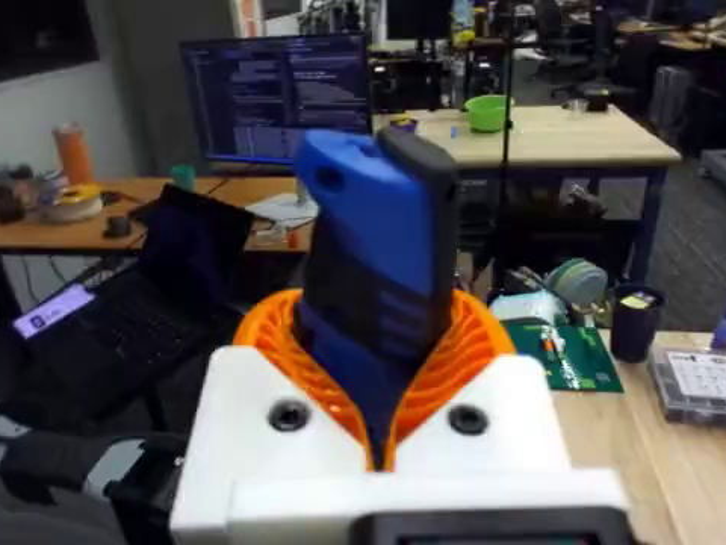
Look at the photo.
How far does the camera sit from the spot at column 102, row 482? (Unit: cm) 43.3cm.
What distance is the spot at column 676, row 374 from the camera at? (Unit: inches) 32.3in.
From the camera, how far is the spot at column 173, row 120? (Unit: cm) 279.8cm.
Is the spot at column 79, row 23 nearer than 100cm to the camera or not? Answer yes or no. No.
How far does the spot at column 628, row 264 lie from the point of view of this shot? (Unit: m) 2.448m.
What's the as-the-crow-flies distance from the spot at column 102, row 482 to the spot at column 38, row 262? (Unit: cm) 224.6cm.
